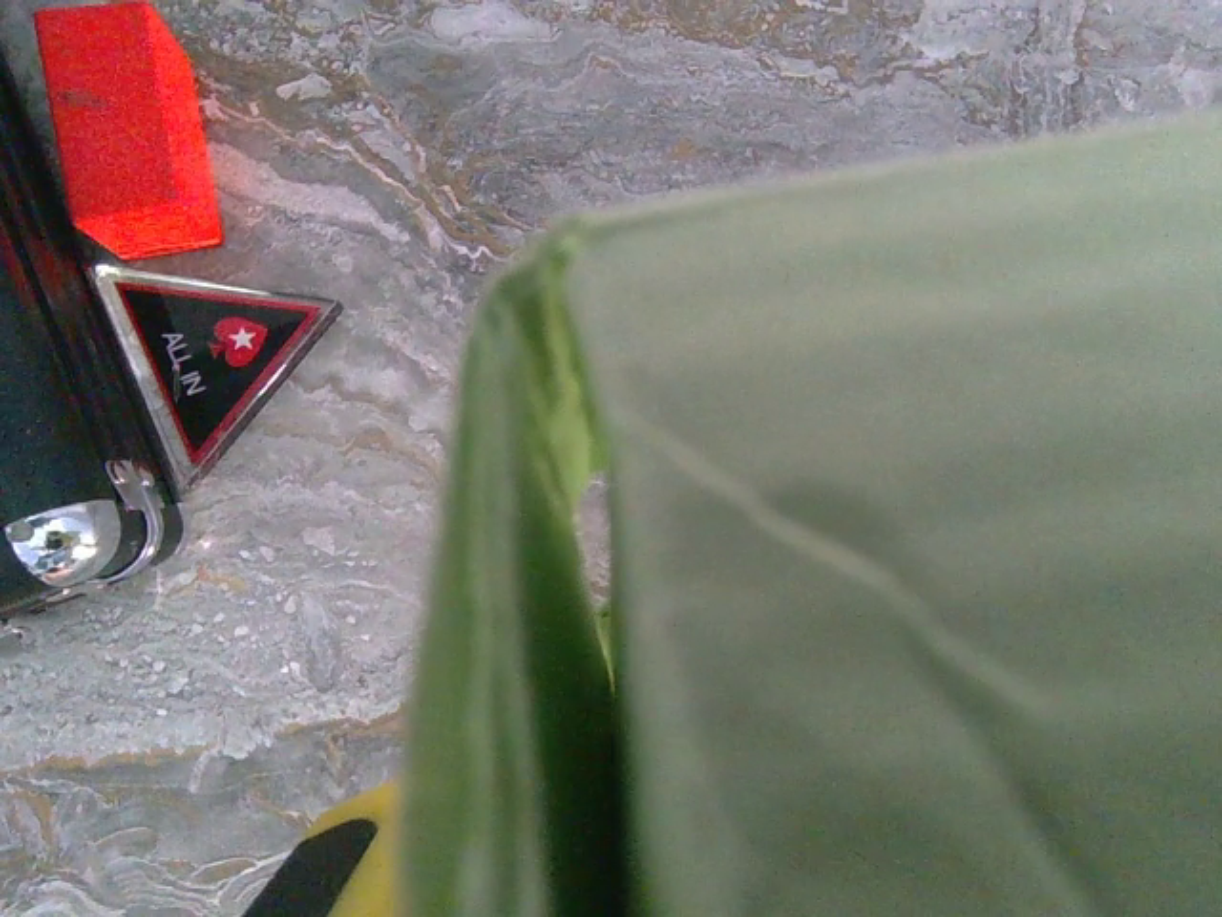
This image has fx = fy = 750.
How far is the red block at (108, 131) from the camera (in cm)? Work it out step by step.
Real size ≈ 3.9 cm
Opposite edges: (58, 141), (199, 114)
Size in pixels = √((199 − 58)² + (141 − 114)²) = 144 px
Distance from the camera = focal length × real size ÷ size in pixels = 750 × 3.9 ÷ 144 = 20.3 cm
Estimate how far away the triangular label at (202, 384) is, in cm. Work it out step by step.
Real size ≈ 6.0 cm
Opposite edges: (187, 485), (218, 285)
Size in pixels = √((218 − 187)² + (485 − 285)²) = 202 px
Distance from the camera = focal length × real size ÷ size in pixels = 750 × 6.0 ÷ 202 = 22.3 cm
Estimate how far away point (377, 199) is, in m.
0.238
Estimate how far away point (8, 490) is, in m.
0.156
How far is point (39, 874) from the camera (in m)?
0.210
